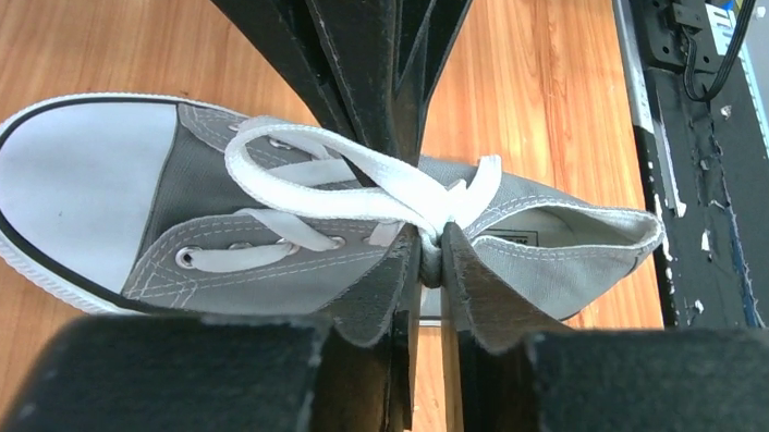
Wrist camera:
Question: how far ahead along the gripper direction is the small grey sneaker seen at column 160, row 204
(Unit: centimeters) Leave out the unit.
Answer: 1.2

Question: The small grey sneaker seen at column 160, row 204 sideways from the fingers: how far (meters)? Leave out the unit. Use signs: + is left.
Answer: 0.093

